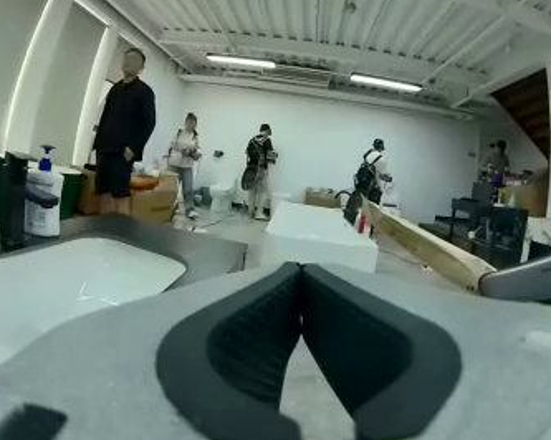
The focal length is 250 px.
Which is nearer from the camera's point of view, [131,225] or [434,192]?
[131,225]

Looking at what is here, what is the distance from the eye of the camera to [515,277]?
157 mm

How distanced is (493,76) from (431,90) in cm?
115.9

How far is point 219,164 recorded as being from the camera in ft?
16.351

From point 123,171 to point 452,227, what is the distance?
4.151m

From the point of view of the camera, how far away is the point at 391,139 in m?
4.478

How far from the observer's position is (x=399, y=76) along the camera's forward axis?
11.827ft

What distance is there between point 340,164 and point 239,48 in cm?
287.3

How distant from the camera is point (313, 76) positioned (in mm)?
3953

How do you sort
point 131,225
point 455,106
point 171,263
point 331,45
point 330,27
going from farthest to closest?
point 455,106 > point 331,45 > point 330,27 > point 131,225 > point 171,263

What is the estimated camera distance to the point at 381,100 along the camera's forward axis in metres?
4.108

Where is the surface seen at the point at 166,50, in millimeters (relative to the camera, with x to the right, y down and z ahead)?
(-2099, -2924, 3673)

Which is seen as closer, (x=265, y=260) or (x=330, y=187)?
(x=265, y=260)

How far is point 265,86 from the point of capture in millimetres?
4352

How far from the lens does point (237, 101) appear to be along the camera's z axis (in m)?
4.680

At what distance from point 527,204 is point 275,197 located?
371.2cm

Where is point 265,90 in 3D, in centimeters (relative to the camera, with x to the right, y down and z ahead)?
(-24.3, -257.2, 453.8)

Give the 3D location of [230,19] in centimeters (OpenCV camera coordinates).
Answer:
(-70.8, -272.6, 271.5)

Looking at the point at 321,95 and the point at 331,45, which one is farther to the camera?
the point at 321,95

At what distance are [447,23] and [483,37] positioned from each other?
46.4 cm

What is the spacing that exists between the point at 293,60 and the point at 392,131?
8.028 ft

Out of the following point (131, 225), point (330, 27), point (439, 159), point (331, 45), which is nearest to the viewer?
point (131, 225)

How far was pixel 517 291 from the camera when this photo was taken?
0.156m
